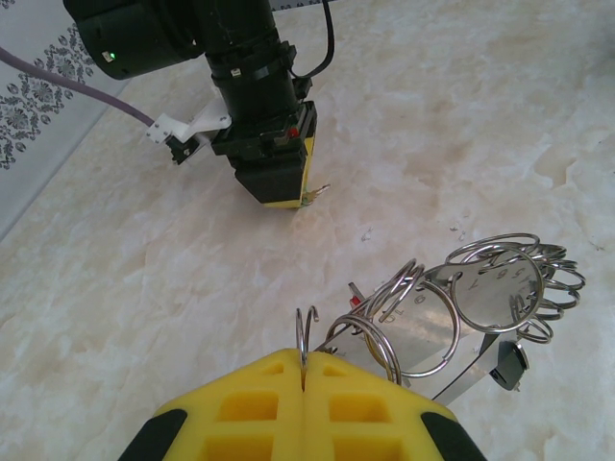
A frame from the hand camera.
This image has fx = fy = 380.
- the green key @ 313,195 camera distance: 37.6 cm
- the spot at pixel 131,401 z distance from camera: 30.9 cm
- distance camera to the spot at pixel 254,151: 28.8 cm
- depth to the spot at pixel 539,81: 37.0 cm
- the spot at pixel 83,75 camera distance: 63.2 cm
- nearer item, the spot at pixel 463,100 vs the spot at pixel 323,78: The spot at pixel 463,100
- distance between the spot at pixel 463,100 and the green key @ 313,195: 18.5 cm
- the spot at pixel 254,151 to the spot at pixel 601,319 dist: 26.1 cm
